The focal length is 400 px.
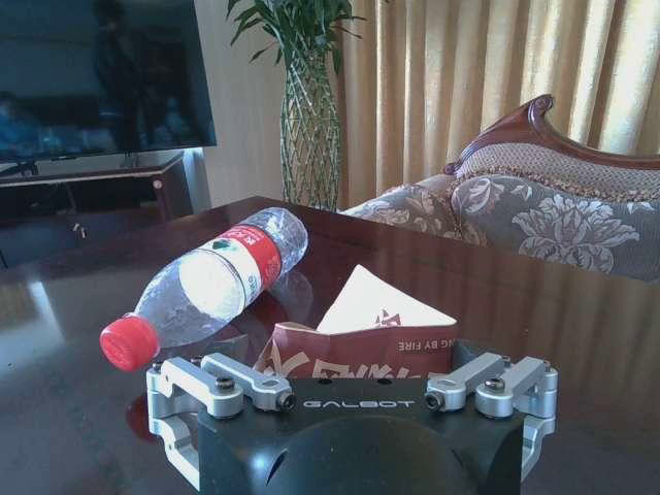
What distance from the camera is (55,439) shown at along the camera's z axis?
225 mm

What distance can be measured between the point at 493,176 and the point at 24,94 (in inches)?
76.81

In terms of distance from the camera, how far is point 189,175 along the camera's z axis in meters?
2.610

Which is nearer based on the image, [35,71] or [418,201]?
[418,201]

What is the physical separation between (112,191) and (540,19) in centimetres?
214.6

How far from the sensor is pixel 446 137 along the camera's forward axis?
223.7cm

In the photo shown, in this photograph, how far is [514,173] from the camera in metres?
1.291

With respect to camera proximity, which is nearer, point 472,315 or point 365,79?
point 472,315

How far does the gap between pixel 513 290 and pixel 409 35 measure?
7.101 feet

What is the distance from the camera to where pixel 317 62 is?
1835mm

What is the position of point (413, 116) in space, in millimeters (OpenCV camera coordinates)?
(491, -755, 2264)

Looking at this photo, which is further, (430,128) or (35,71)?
(430,128)

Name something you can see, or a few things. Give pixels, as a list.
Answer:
- brown-and-white wrapper [356, 345]

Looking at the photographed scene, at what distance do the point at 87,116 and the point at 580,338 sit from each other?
218.3 cm

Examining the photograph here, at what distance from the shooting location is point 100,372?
0.906 ft

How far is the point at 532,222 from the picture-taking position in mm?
1217

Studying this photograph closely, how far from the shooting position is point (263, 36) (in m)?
2.565

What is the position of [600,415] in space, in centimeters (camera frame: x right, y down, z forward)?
(14.5, 8.7, 21.1)
